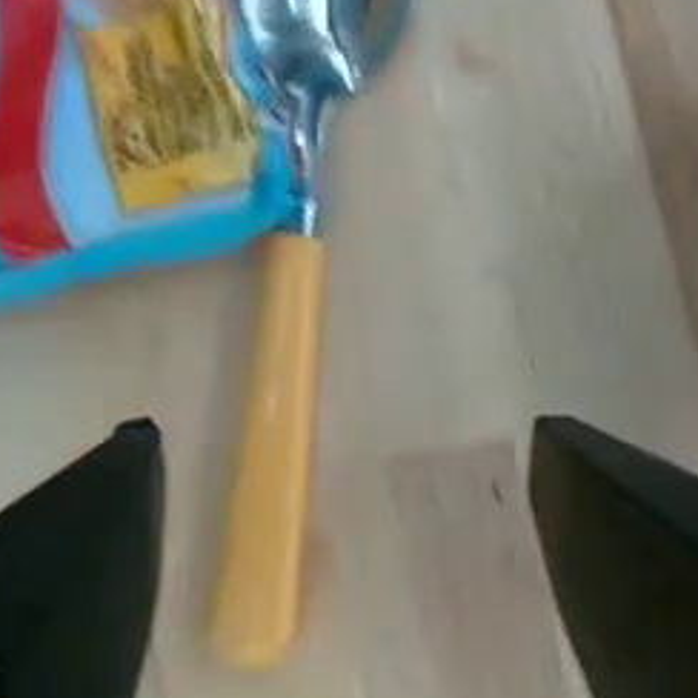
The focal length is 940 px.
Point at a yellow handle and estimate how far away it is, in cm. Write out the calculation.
Pixel: (264, 547)
Edges: (248, 668), (308, 238)
Size in the image = √((308 - 248)² + (668 - 238)²) = 434 px
Real size ≈ 9.6 cm
Depth = focal length × real size / size in the image = 940 × 9.6 / 434 = 20.8 cm
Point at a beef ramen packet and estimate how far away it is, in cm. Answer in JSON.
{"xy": [21, 144], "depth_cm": 19.1}
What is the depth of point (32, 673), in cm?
6.4
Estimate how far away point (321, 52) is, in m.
0.21
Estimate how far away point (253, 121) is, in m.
0.19
